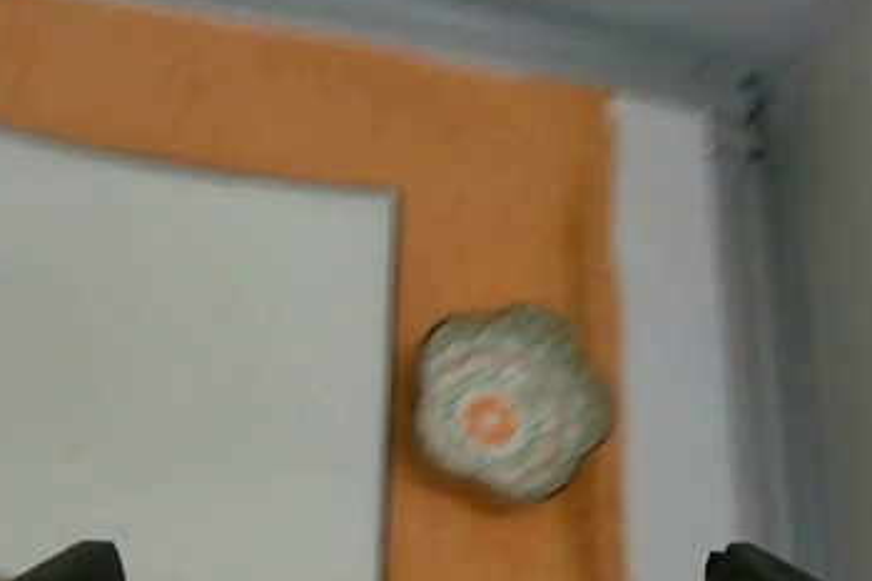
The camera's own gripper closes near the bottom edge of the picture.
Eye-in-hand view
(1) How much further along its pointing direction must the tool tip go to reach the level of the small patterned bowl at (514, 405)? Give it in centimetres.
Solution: 25.0 centimeters
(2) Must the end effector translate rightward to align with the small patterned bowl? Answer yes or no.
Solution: yes
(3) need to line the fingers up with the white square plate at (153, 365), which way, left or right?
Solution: left
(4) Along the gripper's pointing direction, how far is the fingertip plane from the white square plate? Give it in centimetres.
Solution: 23.9 centimeters
